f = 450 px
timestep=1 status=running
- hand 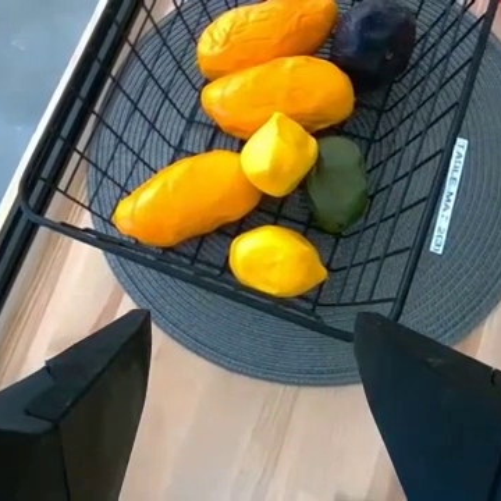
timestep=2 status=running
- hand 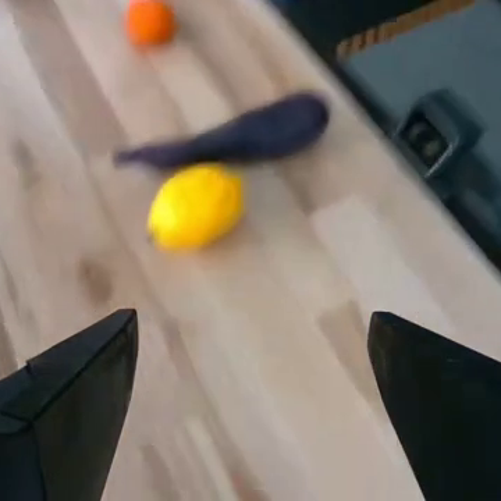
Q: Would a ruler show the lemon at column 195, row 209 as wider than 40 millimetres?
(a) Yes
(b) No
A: a
